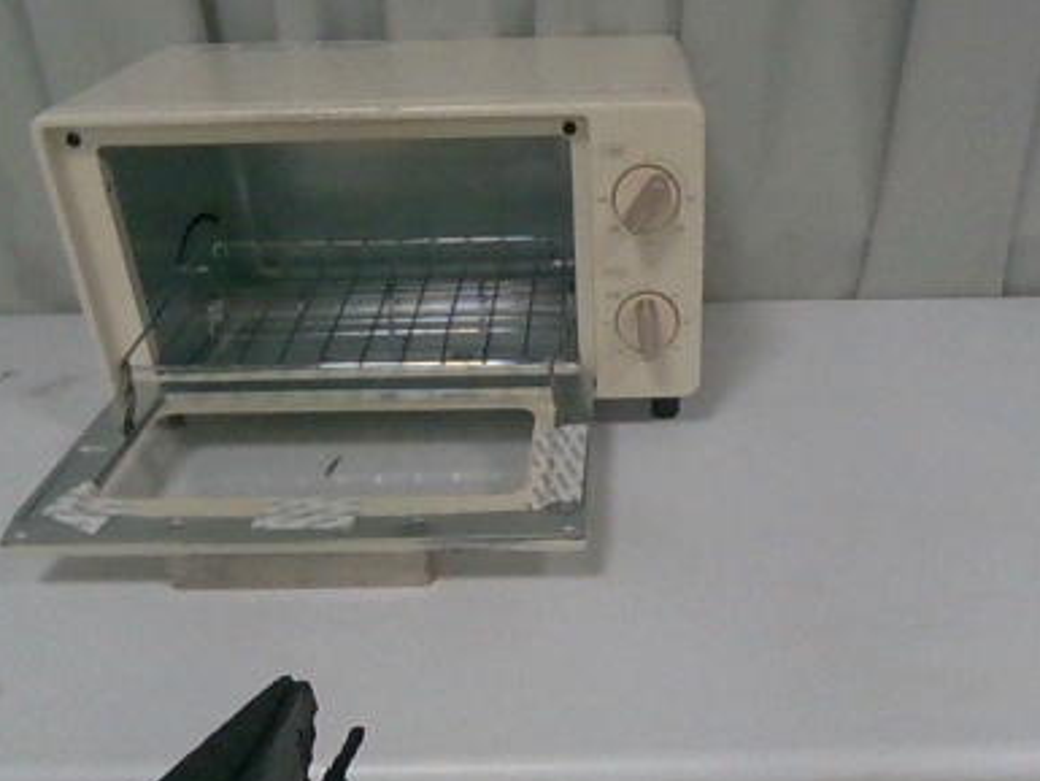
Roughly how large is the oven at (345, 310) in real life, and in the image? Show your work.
Physical size ≈ 34.5 cm
Edge pixels: (85, 310), (700, 310)
Size in the image = 700 − 85 = 615 px
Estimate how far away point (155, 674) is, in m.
0.490
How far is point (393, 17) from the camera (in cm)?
68.9
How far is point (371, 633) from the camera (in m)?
0.501
